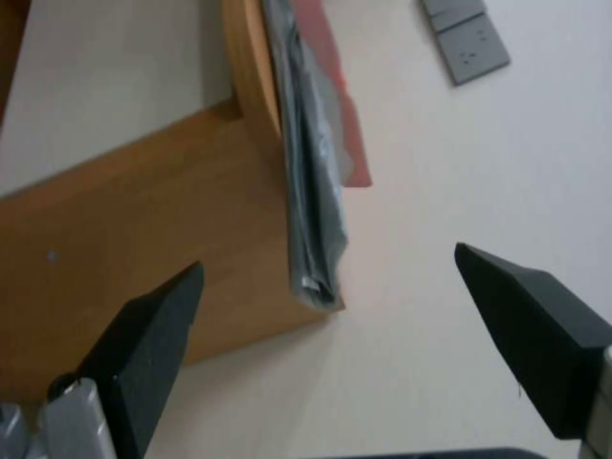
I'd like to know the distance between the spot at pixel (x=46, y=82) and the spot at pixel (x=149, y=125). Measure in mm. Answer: 89 mm
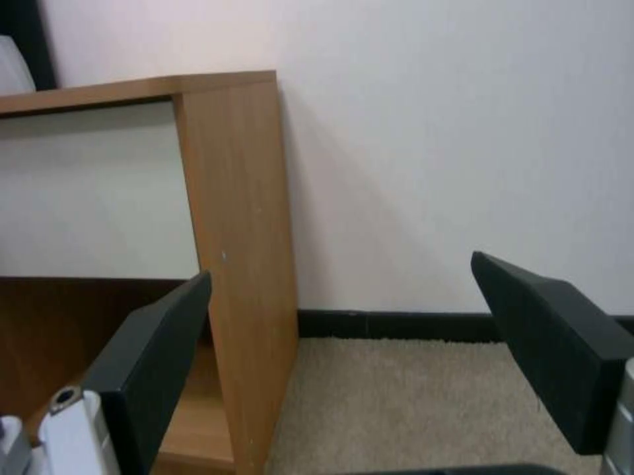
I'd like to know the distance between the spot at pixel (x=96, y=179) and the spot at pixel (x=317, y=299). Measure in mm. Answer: 468 mm
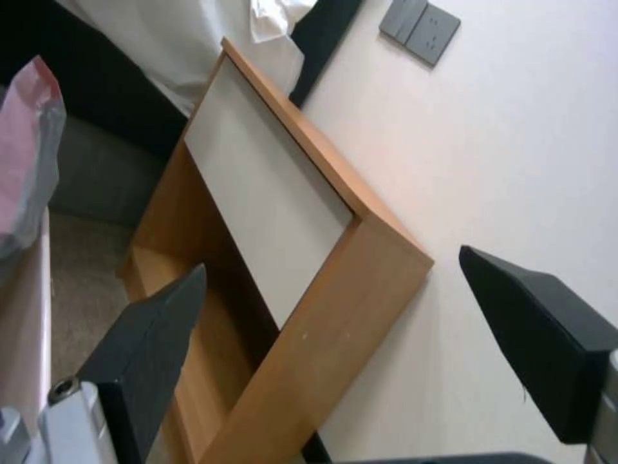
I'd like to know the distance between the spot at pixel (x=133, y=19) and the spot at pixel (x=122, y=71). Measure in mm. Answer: 79 mm
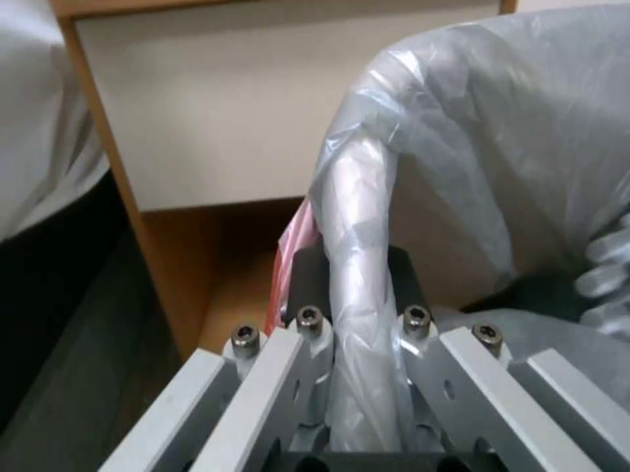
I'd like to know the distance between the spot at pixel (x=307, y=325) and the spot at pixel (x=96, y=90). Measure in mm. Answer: 301 mm
